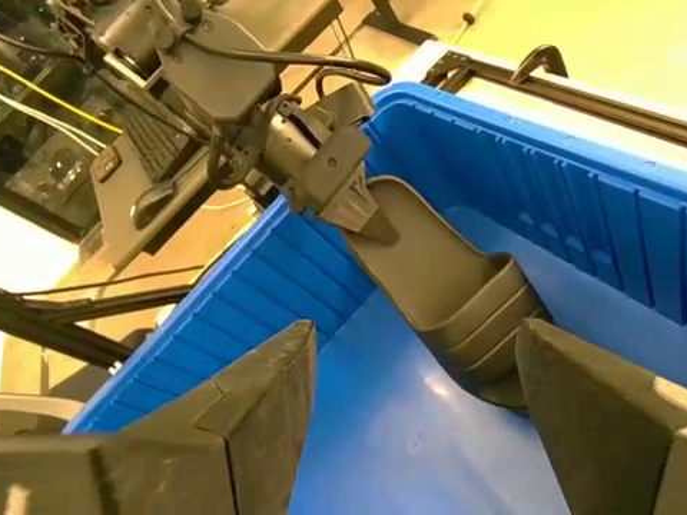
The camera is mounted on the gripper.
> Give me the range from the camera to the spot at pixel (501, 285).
37.3 centimeters
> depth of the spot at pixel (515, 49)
195.7 centimeters
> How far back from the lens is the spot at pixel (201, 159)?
103.1 centimeters
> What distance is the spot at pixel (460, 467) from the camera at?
45.5 centimeters
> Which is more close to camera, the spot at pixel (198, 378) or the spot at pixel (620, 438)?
the spot at pixel (620, 438)
